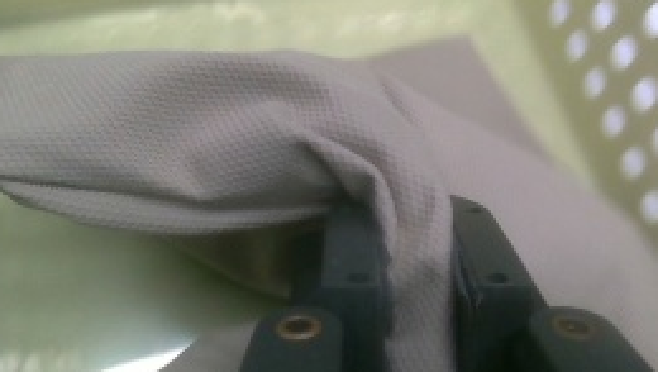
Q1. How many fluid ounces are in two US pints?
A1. There are 32 US fluid ounces in two US pints.

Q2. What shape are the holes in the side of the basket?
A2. Round or oval

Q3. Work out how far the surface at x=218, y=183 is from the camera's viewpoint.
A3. Approx. 8.3 centimeters.

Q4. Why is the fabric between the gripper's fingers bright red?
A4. It isn't red; it's greyish.

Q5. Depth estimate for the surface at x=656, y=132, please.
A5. Approx. 15.5 centimeters.

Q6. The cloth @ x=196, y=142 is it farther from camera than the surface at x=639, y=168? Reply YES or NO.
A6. NO.

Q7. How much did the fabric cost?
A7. Can't tell from the photo.

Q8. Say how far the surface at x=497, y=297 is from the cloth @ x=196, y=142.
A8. Approx. 4.8 centimeters.

